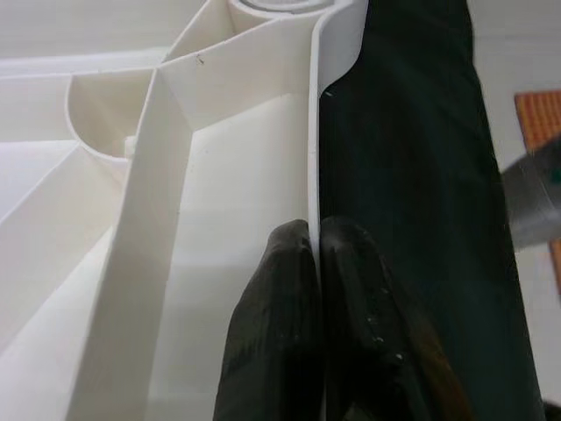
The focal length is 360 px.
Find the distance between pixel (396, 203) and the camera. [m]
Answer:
0.137 m.
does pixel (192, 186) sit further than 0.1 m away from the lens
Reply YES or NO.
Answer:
YES.
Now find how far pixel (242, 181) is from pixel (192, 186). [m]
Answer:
0.022 m.
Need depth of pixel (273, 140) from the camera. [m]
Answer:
0.155 m.
